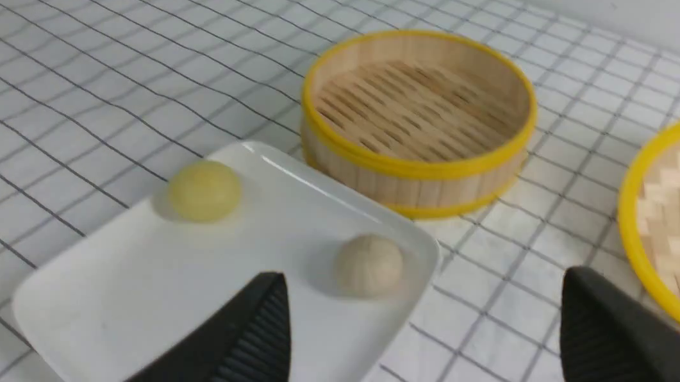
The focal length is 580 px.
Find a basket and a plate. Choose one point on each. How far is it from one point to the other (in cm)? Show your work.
Basket: pixel (421, 102), depth ~ 59.8 cm
Plate: pixel (136, 284), depth ~ 43.7 cm
Offset in the image plane ~ 26.7 cm
Depth offset = 59.8 - 43.7 = 16.1 cm
Straight-line distance = sqrt(offset in the image plane**2 + depth offset**2) = sqrt(26.7**2 + 16.1**2) = 31.2 cm
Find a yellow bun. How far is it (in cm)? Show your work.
Position in the image: (204, 187)
Opposite edges: (191, 164), (219, 219)
Size in the image = sqrt((219 - 191)**2 + (219 - 164)**2) = 62 px
True size ~ 5.1 cm
Depth = focal length * true size / size in the image = 580 * 5.1 / 62 = 47.7 cm
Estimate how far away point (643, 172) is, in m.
0.500
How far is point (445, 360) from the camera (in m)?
0.415
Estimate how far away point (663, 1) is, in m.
0.744
